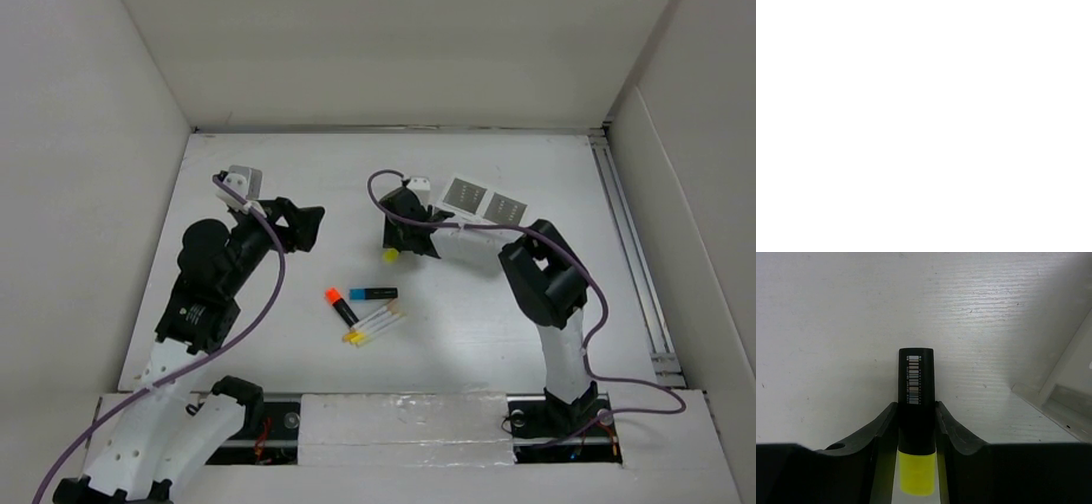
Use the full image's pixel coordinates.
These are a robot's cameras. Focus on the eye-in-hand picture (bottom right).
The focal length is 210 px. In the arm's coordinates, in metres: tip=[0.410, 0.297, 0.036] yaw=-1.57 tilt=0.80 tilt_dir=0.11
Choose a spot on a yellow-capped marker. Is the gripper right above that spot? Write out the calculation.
Yellow-capped marker: pixel (916, 384)
Going straight down, the gripper lands at: (917, 406)
Error right in the picture: about 0.002 m
Error up in the picture: about 0.017 m
Picture right, in the arm's axes = (cos(yaw), sin(yaw)) = (cos(-1.57), sin(-1.57)) = (0.001, -1.000)
Picture up, in the arm's axes = (-sin(yaw), cos(yaw)) = (1.000, 0.001)
Move = error right * picture right + error up * picture up = 0.002 * (0.001, -1.000) + 0.017 * (1.000, 0.001) = (0.017, -0.002) m
New position = tip + move = (0.410, 0.297) + (0.017, -0.002) = (0.427, 0.295) m
Length of the move = sqrt(0.017^2 + (-0.002)^2) = 0.017 m
Lined up (within 0.02 m)? 0.017 < 0.02, so yes
